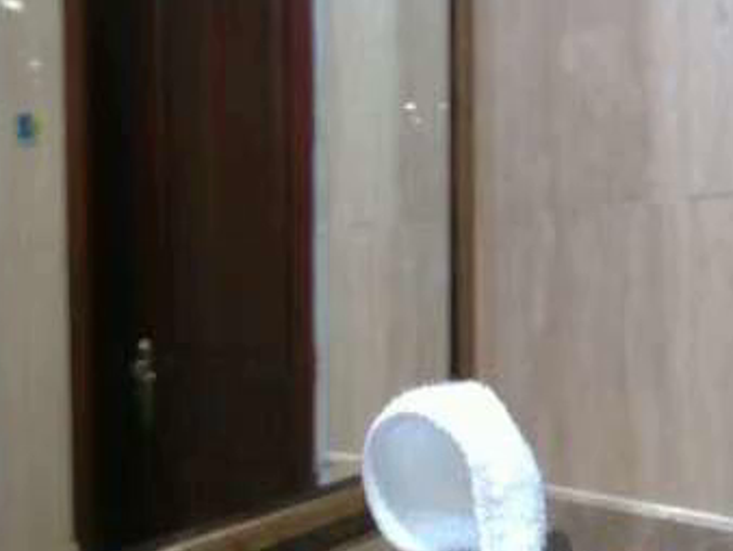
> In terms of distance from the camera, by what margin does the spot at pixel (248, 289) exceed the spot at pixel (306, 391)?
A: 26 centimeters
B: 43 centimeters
A
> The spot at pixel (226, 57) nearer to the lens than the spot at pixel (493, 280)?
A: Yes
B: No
B
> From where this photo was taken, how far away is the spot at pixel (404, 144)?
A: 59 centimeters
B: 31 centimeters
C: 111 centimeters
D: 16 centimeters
C
